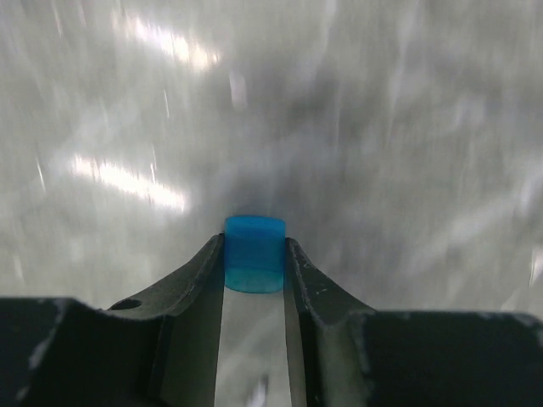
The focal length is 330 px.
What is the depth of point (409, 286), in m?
0.174
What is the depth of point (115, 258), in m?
0.156
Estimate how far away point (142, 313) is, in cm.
6.6
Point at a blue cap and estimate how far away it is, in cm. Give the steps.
Pixel: (253, 237)
Opposite edges: (255, 216), (255, 292)
Apparent size = 292 − 216 = 76 px
Physical size ≈ 3.4 cm
Distance = focal length × physical size / apparent size = 330 × 3.4 / 76 = 14.8 cm
